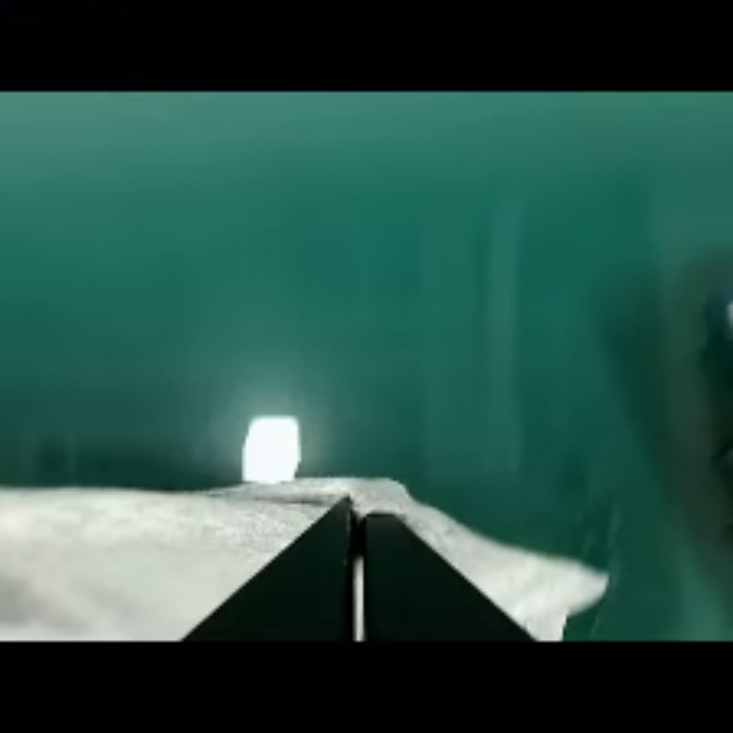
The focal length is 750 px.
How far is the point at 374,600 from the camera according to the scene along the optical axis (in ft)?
0.392

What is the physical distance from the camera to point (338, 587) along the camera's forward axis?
0.409 feet

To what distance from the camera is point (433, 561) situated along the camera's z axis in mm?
129

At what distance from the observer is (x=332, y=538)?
142 millimetres

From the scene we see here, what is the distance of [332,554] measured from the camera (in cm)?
13.4

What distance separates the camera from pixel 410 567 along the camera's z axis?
0.127 meters

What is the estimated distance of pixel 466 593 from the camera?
4.61 inches
